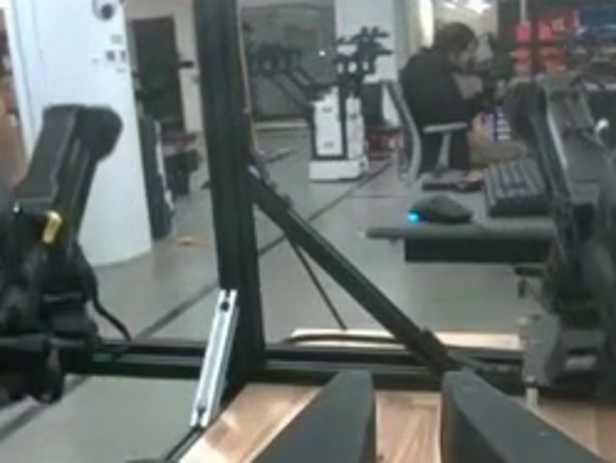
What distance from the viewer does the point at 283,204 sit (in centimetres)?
83.5

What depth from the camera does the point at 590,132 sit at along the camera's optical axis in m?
0.798

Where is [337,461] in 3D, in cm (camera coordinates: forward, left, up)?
(7.6, -0.3, -2.2)

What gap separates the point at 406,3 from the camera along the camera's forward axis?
176.55 inches

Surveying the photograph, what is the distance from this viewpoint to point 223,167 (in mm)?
839

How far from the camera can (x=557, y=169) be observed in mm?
790

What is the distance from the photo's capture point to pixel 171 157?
5467 mm

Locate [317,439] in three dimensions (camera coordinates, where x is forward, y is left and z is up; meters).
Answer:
(0.081, -0.001, -0.021)

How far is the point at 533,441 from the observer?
0.267 feet

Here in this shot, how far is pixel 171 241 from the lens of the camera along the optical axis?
17.236 ft

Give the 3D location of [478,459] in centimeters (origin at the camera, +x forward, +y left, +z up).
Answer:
(8.4, -1.8, -2.4)

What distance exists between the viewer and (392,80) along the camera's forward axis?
4.698 metres
